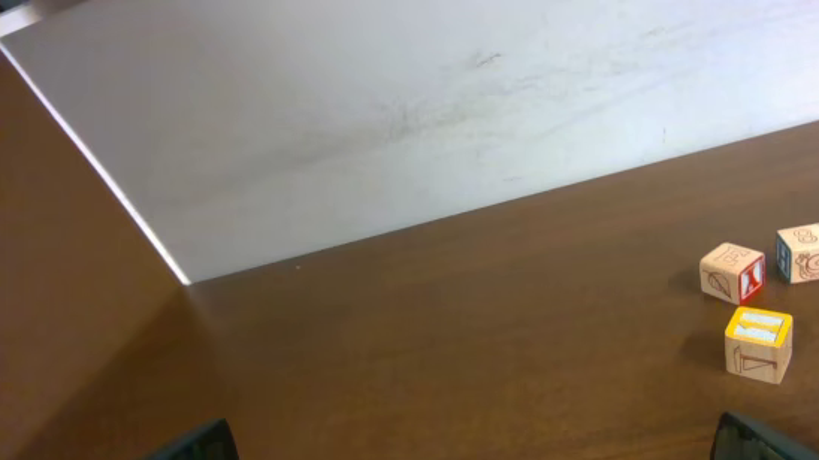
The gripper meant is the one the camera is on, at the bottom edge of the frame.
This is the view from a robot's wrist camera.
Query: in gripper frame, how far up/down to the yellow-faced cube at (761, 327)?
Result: Down: 0.084 m
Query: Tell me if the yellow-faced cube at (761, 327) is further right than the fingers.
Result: Yes
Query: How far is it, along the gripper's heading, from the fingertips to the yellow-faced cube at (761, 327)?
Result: 0.170 m
